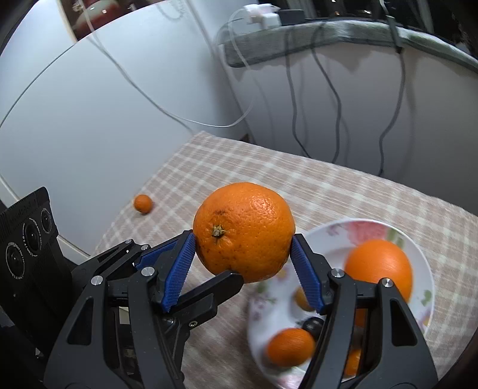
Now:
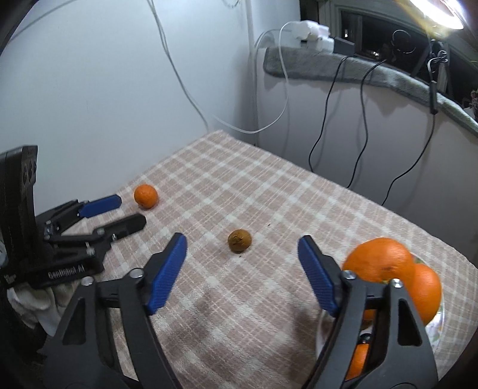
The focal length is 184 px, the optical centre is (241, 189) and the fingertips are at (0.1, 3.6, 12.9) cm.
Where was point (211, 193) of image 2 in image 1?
[190, 191]
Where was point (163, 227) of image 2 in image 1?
[155, 226]
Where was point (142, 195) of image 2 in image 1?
[138, 204]
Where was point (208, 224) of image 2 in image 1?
[187, 217]
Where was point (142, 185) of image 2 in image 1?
[138, 196]
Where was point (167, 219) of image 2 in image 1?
[158, 219]
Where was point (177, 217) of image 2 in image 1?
[164, 215]
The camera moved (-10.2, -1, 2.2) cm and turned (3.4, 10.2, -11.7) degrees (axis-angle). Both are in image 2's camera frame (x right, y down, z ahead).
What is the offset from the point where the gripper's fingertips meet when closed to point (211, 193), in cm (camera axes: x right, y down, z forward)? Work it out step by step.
In image 1: (190, 191)
Lens distortion: small
Corrected for the turn = (190, 191) rotated by (-3.4, -10.2, 11.7) degrees = (152, 188)
Disparity in x = 152 - 211 = -59 px
Pixels from centre = 152 - 241 = -89 px
Depth = (focal length · move right - pixels from centre · move ahead) / disparity = (184 · (-10.2) - (-89) · 2.2) / (-59) = (-1876.8 - (-195.8)) / (-59) = -1681 / (-59) = 28.5 cm
Right of the camera = (x - centre x) · depth / focal length = (211 - 241) · 28.5 / 184 = -4.6 cm
Down from the camera = (y - centre y) · depth / focal length = (193 - 189) · 28.5 / 184 = 0.6 cm
From the fingertips = (right, down, depth) - fingertips = (-4.6, 0.6, 28.5) - (0.1, 3.6, 12.9) = (-4.7, -3.0, 15.6) cm
Would closing now pinch that exact spot? no
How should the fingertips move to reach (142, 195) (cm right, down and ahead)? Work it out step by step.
In image 1: (138, 204)
Lens distortion: too large to triangulate
Depth ≈ 25.2 cm
Right of the camera ≈ -15.0 cm
Down from the camera ≈ 1.0 cm
From the fingertips = (right, down, depth) - fingertips = (-15.0, 1.0, 25.2) - (0.1, 3.6, 12.9) = (-15.1, -2.6, 12.3) cm
Would closing now pinch that exact spot? no
